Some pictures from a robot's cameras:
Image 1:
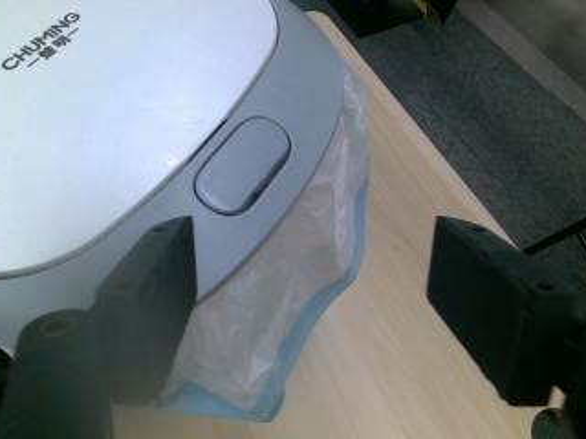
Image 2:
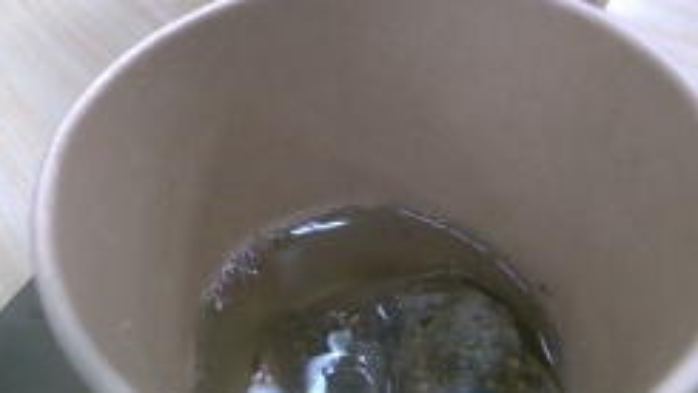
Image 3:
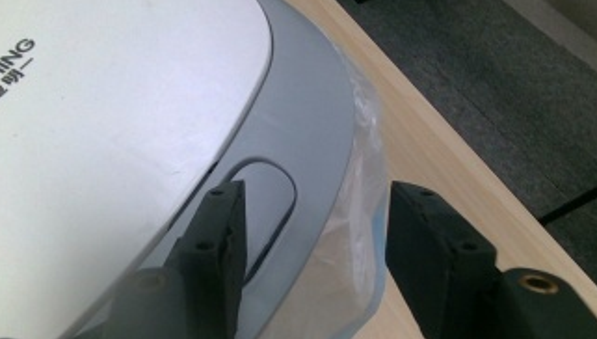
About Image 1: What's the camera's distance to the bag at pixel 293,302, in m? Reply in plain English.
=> Around 0.185 meters.
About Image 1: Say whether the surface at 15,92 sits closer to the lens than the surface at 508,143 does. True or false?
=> true
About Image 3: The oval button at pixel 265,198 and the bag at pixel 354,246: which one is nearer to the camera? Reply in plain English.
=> That would be the oval button.
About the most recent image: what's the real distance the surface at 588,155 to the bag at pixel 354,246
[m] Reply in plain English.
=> Somewhere around 1.349 meters.
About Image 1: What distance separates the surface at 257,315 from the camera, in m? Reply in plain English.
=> The depth is 0.157 meters.
